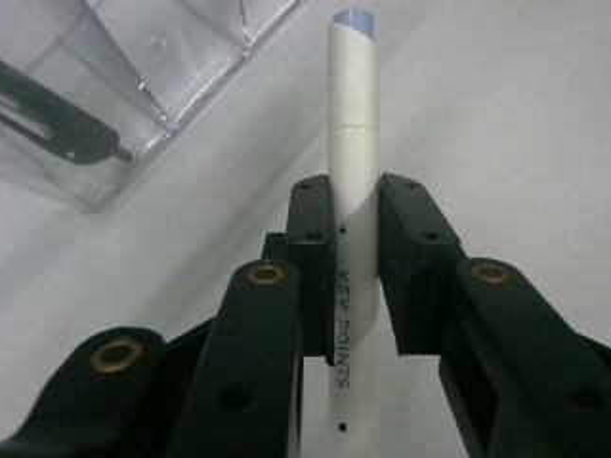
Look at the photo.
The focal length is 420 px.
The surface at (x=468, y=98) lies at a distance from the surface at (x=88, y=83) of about 132 mm.
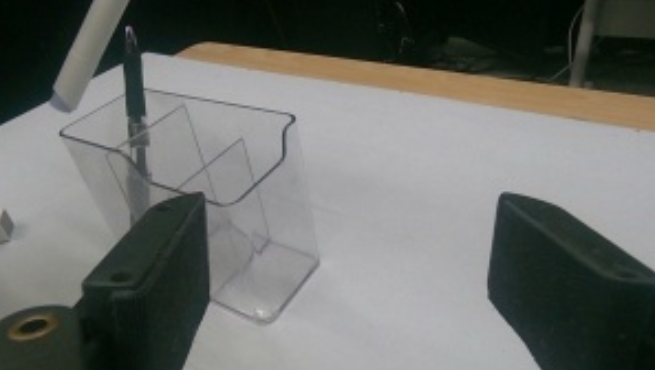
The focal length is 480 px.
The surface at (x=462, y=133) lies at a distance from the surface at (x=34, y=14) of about 939 mm.
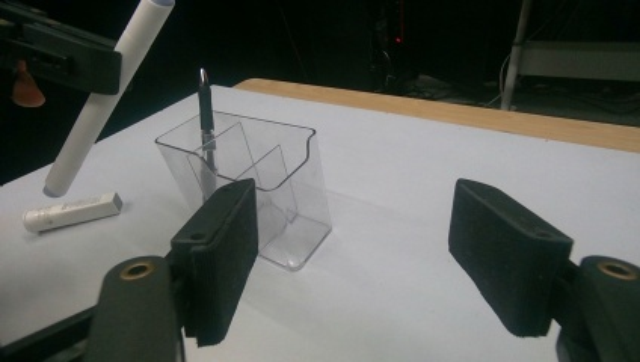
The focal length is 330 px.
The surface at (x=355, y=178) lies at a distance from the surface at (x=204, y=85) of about 177 mm.
